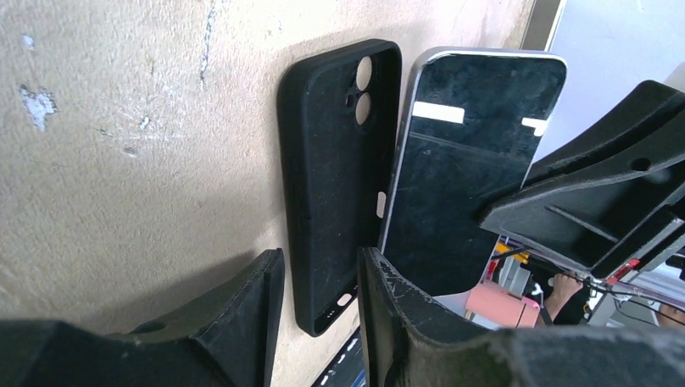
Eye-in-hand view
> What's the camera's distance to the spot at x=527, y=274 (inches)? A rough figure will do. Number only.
57
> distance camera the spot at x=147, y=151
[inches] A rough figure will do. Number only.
4
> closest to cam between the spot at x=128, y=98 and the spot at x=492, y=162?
spot at x=128, y=98
